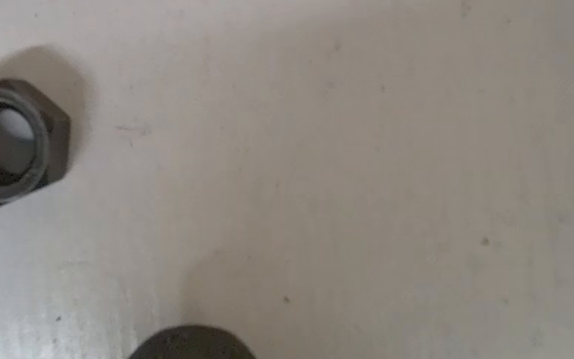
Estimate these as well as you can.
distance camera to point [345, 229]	11.0 cm
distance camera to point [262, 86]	10.3 cm
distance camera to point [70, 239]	10.0 cm
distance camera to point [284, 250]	10.9 cm
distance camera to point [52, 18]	9.4 cm
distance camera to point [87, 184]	9.9 cm
